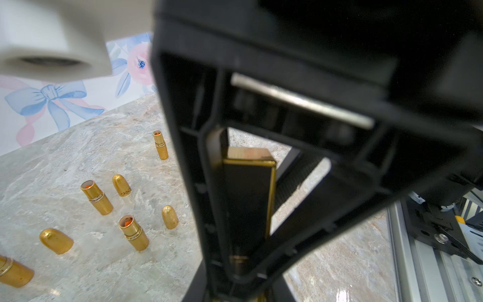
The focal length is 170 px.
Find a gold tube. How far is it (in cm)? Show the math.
Location: (98, 198)
Edges: (84, 182), (108, 212)
Size in pixels = sqrt((108 - 84)**2 + (212 - 182)**2) = 38 px
Physical size ~ 5.9 cm
Distance from the camera = focal length * physical size / size in pixels = 170 * 5.9 / 38 = 26.4 cm
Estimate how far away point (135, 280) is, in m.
0.211
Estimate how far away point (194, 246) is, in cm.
24.3
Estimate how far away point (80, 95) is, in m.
0.456
